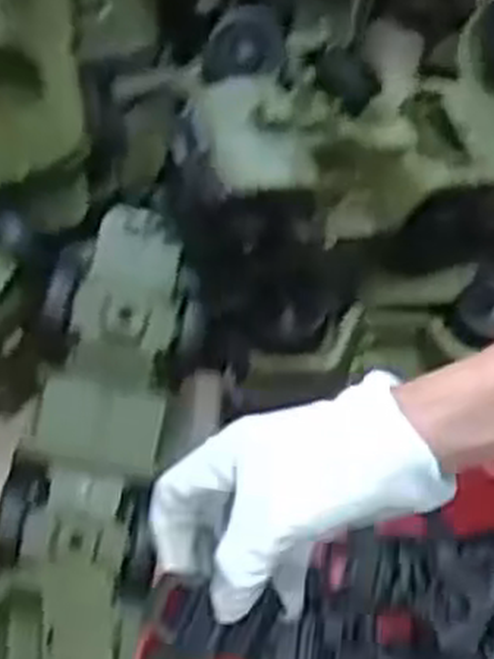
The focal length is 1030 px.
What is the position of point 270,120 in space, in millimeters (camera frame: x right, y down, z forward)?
(12, -99, 506)

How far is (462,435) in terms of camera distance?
0.395m

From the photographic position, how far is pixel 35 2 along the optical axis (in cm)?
50.9

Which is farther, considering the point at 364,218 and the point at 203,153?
the point at 364,218

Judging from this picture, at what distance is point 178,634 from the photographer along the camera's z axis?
0.432m

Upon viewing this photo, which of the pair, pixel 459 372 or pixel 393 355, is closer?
pixel 459 372

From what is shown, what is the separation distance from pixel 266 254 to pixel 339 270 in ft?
0.226

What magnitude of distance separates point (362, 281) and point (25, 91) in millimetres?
199

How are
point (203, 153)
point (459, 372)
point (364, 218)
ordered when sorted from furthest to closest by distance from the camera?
point (364, 218), point (203, 153), point (459, 372)

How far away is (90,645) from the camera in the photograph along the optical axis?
1.594 ft

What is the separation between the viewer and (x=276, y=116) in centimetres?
50.5

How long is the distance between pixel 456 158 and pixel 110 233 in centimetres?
17.8

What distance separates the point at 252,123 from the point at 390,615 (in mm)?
256

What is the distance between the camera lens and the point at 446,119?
54.6cm

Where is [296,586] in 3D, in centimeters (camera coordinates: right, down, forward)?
(2.3, 11.8, 46.5)

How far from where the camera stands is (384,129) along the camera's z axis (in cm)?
53.7

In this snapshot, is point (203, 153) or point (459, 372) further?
point (203, 153)

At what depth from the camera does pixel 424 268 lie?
1.884 feet

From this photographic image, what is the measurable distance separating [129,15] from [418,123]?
0.202 meters

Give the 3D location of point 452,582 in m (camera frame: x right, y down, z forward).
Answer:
(0.101, 0.125, 0.495)

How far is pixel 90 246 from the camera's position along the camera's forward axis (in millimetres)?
556

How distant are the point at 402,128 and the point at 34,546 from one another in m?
0.283

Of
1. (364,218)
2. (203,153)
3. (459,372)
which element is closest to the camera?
(459,372)
